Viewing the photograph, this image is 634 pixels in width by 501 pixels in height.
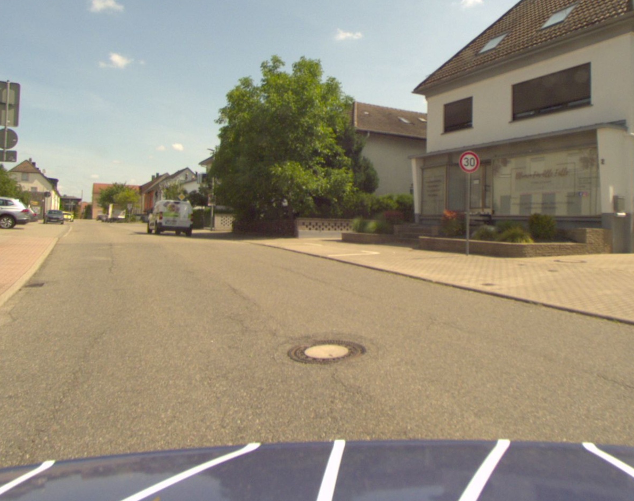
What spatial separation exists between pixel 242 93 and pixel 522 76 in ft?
46.2

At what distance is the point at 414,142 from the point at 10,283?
25544 millimetres

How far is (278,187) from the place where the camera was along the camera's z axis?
948 inches

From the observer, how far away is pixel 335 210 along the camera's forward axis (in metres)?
25.6

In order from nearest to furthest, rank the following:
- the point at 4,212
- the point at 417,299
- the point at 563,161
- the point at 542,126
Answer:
the point at 417,299, the point at 563,161, the point at 542,126, the point at 4,212

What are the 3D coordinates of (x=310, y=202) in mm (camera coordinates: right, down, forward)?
(-193, -2537, 24938)

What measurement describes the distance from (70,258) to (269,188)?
11749 millimetres

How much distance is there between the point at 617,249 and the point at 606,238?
0.66 meters

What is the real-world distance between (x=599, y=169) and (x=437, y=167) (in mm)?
7676

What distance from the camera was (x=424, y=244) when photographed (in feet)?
51.3

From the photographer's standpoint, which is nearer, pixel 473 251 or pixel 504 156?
pixel 473 251

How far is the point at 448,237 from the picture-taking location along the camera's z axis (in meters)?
15.7

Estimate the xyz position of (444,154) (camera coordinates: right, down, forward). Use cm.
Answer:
(562, -417, 2042)

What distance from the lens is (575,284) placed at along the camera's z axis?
29.4 feet

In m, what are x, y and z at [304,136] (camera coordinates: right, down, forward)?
(-0.52, -5.92, 24.57)

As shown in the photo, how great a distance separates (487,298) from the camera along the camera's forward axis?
806 centimetres

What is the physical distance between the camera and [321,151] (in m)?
25.9

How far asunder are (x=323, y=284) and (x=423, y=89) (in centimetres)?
1607

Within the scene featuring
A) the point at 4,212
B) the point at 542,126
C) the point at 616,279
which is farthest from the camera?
the point at 4,212

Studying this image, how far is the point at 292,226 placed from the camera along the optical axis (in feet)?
82.3

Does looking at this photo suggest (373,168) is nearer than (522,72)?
No

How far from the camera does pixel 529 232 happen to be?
14.4m

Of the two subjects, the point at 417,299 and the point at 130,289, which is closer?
the point at 417,299
